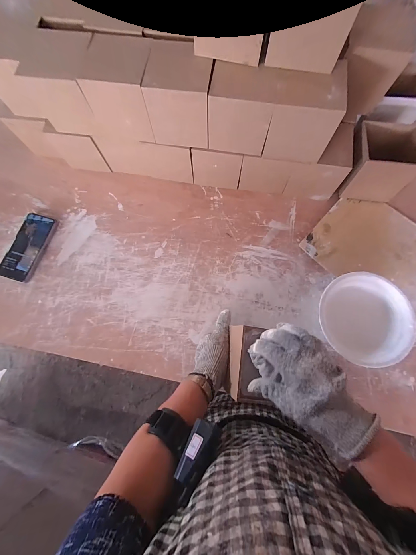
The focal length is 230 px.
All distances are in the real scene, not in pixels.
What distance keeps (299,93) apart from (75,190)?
53.2 centimetres

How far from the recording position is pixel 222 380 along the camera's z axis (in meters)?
0.385

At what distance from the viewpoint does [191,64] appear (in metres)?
0.379

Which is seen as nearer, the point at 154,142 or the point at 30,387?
the point at 154,142

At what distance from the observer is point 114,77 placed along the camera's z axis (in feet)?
1.219

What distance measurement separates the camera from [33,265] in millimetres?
516

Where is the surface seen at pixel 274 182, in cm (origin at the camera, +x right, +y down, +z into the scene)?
(15.6, -22.3, 53.4)

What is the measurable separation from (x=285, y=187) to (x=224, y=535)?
0.577 meters

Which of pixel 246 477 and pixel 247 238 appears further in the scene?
pixel 247 238

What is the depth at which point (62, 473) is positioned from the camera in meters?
0.827

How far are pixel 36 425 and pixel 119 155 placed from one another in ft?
4.204

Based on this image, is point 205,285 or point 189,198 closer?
point 205,285

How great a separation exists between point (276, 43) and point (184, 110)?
188 millimetres

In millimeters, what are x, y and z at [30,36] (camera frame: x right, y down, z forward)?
(-318, -433, 409)

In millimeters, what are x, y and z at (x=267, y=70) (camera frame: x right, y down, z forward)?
(97, -341, 375)

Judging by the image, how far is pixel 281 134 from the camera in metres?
0.415

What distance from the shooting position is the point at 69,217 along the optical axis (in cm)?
55.4

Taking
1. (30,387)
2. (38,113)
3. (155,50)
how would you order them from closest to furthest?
(155,50) < (38,113) < (30,387)

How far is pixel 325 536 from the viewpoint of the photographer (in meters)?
0.160

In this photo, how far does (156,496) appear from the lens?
10.22 inches

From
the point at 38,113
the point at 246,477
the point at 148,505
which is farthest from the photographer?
the point at 38,113

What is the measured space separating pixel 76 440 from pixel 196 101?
4.556ft

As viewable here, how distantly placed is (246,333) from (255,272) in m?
0.188
